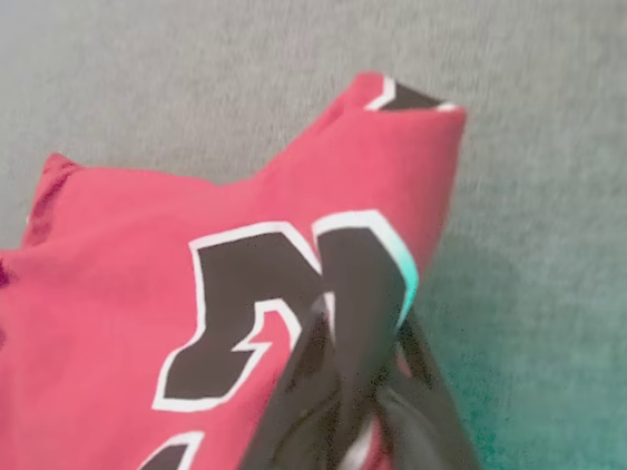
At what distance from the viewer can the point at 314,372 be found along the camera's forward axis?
8.1 centimetres

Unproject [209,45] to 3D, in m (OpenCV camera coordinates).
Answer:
(-0.039, -0.071, 0.213)

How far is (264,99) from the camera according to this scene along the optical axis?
181mm

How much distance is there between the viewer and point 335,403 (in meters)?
0.076

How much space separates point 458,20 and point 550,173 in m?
0.052

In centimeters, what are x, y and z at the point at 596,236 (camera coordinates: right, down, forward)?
(5.6, 0.0, 10.5)

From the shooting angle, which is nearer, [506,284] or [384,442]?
[384,442]

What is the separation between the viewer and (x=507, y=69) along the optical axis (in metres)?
0.129

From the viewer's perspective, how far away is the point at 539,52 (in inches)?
4.92

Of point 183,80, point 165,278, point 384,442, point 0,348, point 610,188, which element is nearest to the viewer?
point 384,442

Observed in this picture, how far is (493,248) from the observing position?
11.8 centimetres

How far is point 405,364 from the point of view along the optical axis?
3.28 inches

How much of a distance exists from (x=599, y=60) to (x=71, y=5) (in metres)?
0.300

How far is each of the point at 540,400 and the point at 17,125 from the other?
30.5 centimetres

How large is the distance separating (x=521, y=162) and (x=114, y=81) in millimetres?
195

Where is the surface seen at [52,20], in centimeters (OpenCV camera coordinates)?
(-15.2, -12.5, 33.5)

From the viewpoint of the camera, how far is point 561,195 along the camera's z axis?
0.112m

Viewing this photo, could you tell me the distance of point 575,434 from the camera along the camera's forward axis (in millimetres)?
99

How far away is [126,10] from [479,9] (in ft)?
0.626

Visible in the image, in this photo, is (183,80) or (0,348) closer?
(0,348)

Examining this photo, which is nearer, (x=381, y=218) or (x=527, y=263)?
(x=381, y=218)

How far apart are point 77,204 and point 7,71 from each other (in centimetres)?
21.2

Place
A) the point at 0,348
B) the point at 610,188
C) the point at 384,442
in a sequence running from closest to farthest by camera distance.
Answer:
the point at 384,442, the point at 610,188, the point at 0,348
